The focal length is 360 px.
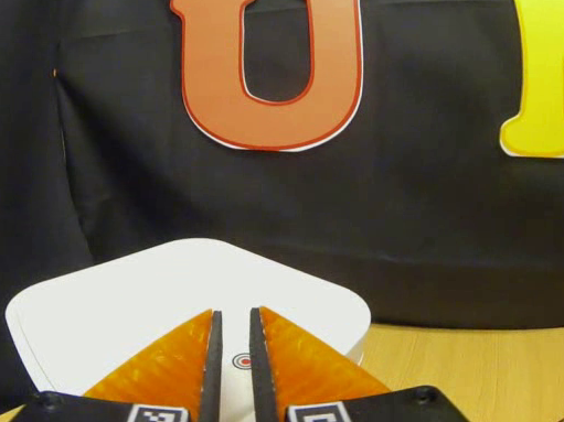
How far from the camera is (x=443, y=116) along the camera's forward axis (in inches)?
15.79

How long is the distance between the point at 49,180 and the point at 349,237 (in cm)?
58.6

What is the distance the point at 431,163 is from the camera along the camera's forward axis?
1.405ft

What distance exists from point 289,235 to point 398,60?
1.080 feet

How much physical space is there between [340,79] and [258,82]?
0.122 meters

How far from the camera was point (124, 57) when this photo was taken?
537 millimetres

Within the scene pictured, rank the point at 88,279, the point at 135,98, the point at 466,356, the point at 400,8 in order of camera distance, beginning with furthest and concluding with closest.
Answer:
the point at 135,98, the point at 466,356, the point at 400,8, the point at 88,279

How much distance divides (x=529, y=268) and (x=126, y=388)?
518 millimetres

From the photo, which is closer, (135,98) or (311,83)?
(311,83)

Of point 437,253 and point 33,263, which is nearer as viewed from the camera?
point 437,253

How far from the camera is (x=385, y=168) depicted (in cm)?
45.4

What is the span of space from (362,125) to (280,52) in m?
0.165

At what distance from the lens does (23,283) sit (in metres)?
0.599

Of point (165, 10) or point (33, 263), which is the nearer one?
point (165, 10)

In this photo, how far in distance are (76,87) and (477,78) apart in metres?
0.714

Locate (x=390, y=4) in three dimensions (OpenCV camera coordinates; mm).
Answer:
(151, -296, 371)

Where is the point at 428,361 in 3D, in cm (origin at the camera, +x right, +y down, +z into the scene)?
(21.9, 25.7, 44.6)

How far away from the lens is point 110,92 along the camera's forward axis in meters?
0.571

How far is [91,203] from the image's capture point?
0.663 meters

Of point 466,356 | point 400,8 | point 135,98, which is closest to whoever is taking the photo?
point 400,8

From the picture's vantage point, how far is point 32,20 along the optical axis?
0.475 m

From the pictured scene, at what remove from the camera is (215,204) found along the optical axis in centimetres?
58.1

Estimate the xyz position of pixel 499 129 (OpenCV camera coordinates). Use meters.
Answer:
(0.279, -0.105, 0.376)
